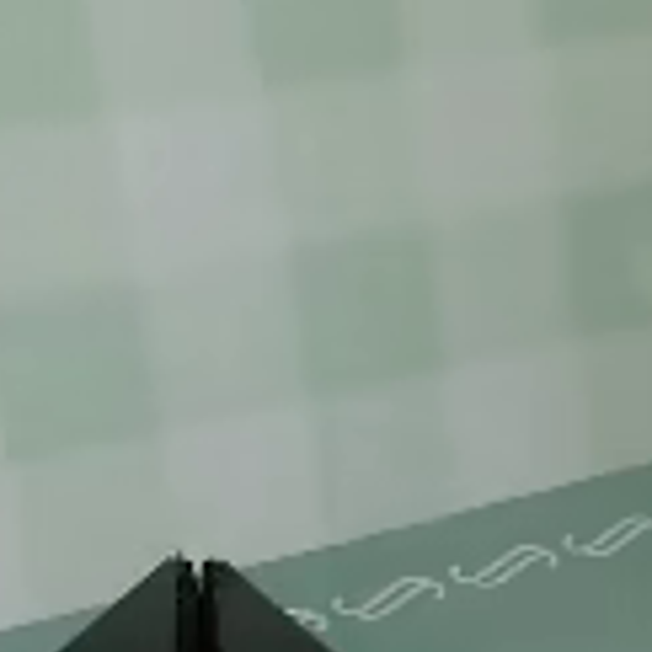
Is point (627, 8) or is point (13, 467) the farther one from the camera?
point (627, 8)
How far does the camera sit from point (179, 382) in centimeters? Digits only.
31.8
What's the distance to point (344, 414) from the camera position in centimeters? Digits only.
33.5
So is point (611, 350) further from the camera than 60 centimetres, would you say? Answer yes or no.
no
